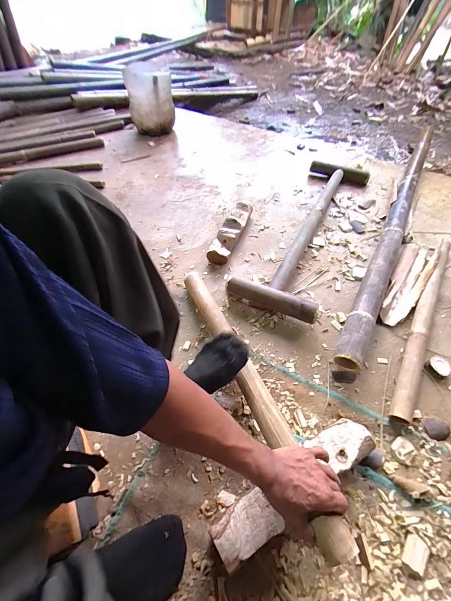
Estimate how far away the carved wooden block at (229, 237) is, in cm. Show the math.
Edges: (246, 202), (212, 264)
Physical size ≈ 24.8 cm
Size in pixels = sqrt((246 - 212)^2 + (264 - 202)^2) = 71 px
Focal length ≈ 260 px
Depth = focal length * physical size / size in pixels = 260 * 24.8 / 71 = 90.8 cm
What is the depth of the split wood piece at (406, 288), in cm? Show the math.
Edges: (426, 249), (387, 326)
Physical size ≈ 26.1 cm
Size in pixels = sqrt((426 - 387)^2 + (326 - 249)^2) = 86 px
Depth = focal length * physical size / size in pixels = 260 * 26.1 / 86 = 78.9 cm
